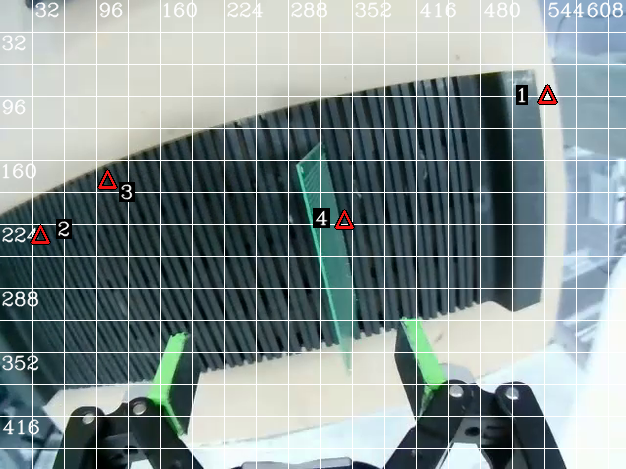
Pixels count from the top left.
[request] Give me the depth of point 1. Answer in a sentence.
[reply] I'd estimate 22.9 cm.
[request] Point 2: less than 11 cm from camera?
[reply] no
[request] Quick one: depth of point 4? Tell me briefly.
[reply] Looks like 22.9 cm.
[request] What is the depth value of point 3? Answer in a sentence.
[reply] The depth is 20.7 cm.
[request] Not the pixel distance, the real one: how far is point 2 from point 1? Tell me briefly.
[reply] Around 41.6 cm.
